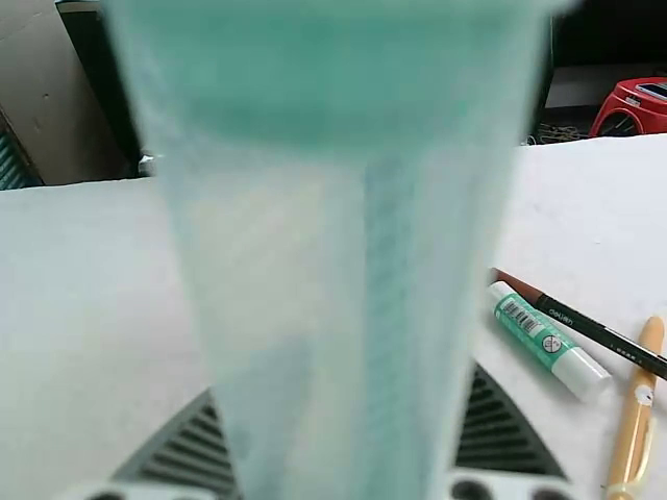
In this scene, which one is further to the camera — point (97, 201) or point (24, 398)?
point (97, 201)

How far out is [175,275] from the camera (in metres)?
0.283

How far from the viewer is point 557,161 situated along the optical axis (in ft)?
1.267

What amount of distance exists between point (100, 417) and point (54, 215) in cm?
16.4

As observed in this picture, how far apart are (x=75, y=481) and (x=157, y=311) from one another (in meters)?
0.091

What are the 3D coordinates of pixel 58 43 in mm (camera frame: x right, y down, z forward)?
(-448, -342, 804)

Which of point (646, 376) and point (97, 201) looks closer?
point (646, 376)

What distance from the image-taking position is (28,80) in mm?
749

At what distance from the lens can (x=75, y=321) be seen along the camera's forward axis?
0.258 metres

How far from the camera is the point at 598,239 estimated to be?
0.319 metres

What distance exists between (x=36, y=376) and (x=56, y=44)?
760 mm

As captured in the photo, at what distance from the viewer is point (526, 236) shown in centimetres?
31.9

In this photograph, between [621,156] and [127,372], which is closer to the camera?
[127,372]

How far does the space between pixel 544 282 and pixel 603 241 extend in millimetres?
65

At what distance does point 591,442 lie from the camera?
0.696ft

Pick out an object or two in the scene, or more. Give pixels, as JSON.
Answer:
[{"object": "translucent mint-green pouch", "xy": [344, 208]}]

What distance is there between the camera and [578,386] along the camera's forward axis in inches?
8.79

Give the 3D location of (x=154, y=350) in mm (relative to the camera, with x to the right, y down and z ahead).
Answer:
(-87, 54, 244)
